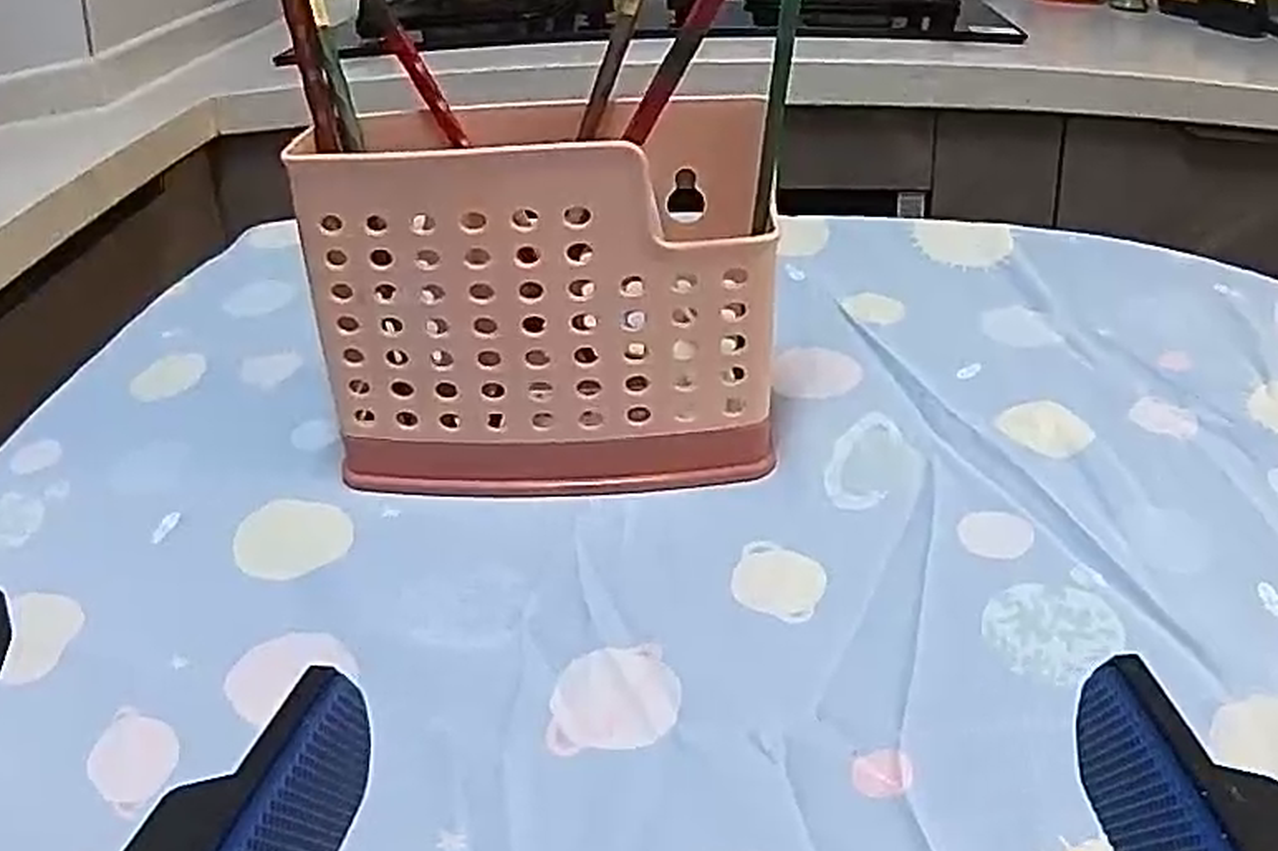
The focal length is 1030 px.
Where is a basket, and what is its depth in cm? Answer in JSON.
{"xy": [538, 308], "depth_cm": 37.6}
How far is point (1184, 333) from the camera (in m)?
0.535
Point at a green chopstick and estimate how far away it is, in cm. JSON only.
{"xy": [787, 32], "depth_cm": 37.3}
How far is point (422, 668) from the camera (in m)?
0.327
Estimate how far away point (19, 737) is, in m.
0.285
